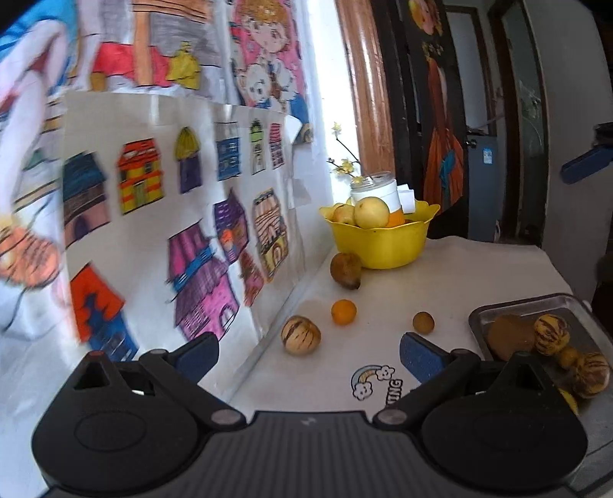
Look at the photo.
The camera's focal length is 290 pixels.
Between the spot at 141,329 and the spot at 431,291, the one more in the foreground is the spot at 141,329.
As for the spot at 149,344 and the spot at 227,241, the farther away is the spot at 227,241.
The scene depth at the spot at 166,71 is seventeen centimetres.
Looking at the spot at 528,139 and the spot at 233,121, what sits nearer the lens is the spot at 233,121.
